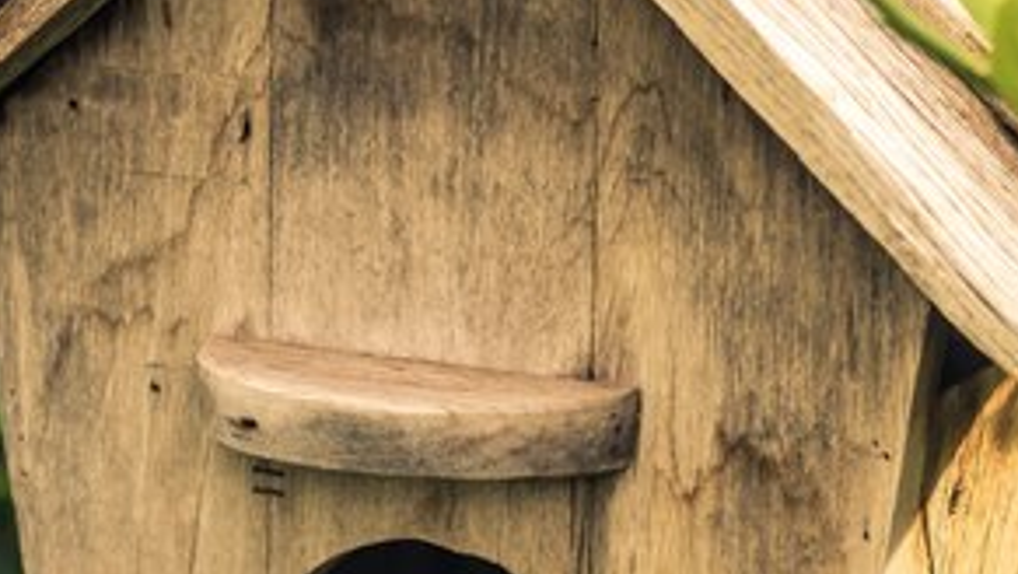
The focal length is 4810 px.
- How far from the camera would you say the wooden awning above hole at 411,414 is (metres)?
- 0.846 m.
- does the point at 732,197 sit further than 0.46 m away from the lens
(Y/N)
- Y.
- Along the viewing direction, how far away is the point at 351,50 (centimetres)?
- 86.9 cm.
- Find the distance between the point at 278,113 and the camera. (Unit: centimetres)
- 87.6 cm.
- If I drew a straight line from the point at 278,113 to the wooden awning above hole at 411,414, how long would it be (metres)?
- 0.066 m.
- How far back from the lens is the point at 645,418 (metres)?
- 0.857 m.
